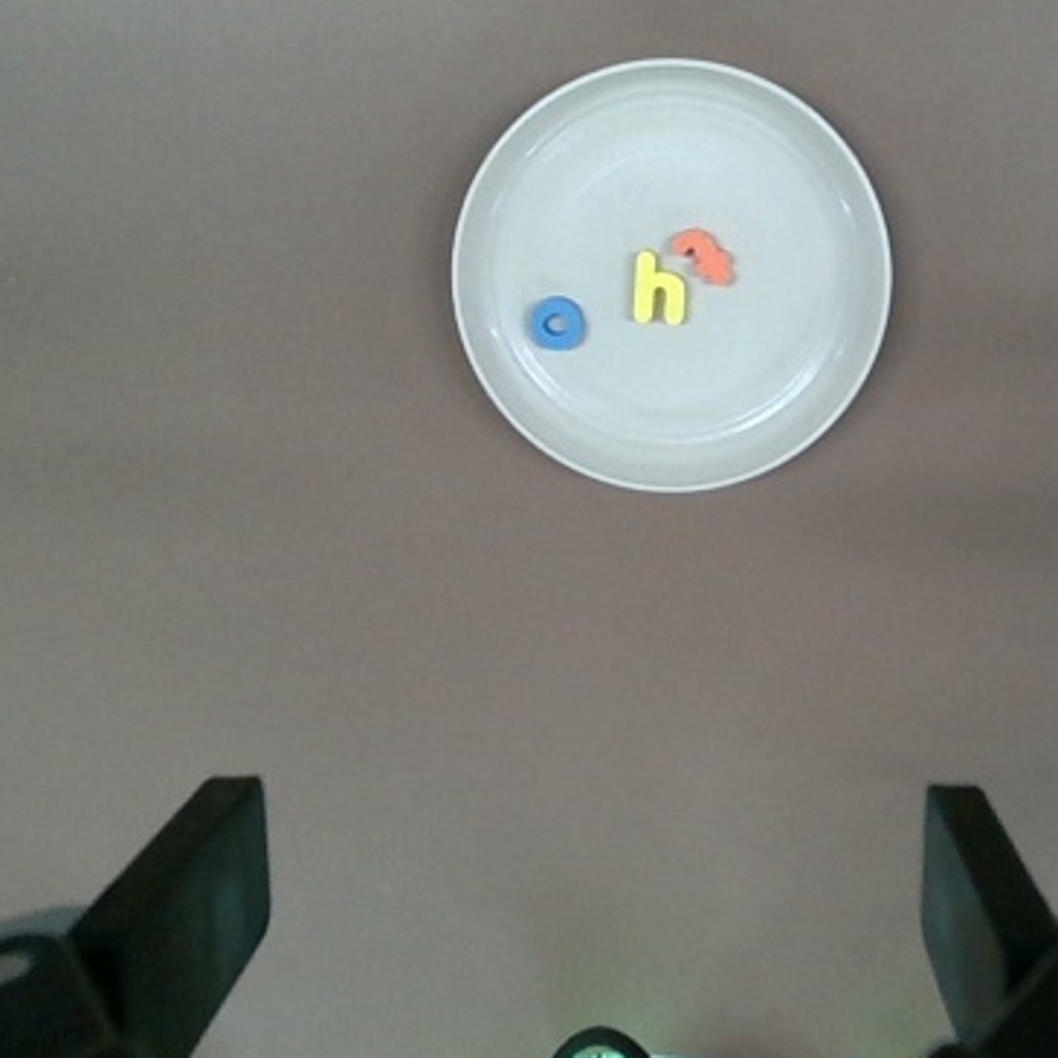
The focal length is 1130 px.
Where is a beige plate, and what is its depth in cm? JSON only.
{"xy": [673, 424], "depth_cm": 54.7}
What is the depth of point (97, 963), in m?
0.11
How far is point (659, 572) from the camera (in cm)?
57.8
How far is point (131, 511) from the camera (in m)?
0.58
